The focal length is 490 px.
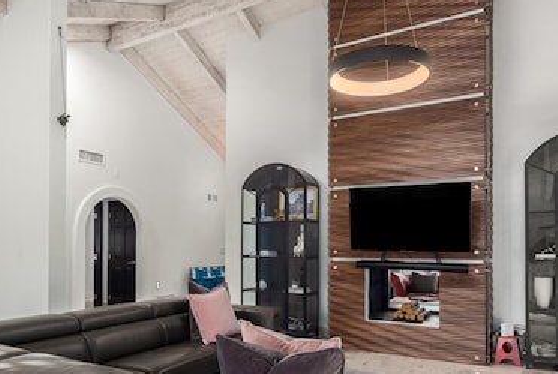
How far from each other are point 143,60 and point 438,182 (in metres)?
5.36

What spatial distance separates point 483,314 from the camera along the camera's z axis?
500cm

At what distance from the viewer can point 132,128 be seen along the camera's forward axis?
8148mm

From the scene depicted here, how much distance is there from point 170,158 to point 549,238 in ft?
20.2

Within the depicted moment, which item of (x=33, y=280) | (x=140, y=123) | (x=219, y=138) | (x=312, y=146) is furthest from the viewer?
(x=219, y=138)

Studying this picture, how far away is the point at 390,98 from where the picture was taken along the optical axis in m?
5.65

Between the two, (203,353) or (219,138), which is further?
(219,138)

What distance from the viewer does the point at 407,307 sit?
18.0ft

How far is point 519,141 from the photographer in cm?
540

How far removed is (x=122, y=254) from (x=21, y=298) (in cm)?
368

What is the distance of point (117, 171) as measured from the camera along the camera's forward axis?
25.6 ft

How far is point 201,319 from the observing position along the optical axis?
3.75 metres

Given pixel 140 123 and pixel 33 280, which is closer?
pixel 33 280

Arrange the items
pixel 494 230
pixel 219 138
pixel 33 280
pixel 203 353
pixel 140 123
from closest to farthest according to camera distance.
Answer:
pixel 203 353
pixel 33 280
pixel 494 230
pixel 140 123
pixel 219 138

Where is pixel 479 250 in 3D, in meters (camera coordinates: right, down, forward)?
(2.02, 0.65, 5.09)

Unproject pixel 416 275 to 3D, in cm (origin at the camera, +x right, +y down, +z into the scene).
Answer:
(151, 99, 546)

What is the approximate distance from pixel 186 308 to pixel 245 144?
3.41 m

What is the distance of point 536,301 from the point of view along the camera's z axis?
190 inches

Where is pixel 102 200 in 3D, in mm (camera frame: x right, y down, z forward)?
(-2795, 223, 7711)

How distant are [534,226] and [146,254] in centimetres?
575

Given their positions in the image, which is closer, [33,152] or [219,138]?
[33,152]

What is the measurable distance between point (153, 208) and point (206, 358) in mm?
5336

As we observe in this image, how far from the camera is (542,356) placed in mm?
4760
